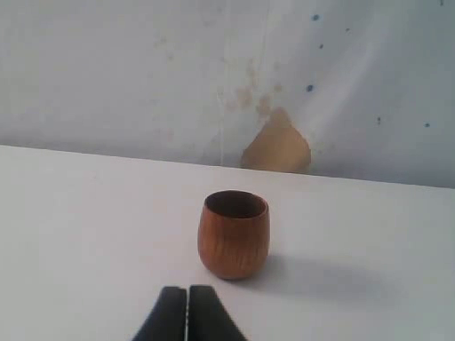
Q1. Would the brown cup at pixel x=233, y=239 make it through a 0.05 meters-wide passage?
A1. nope

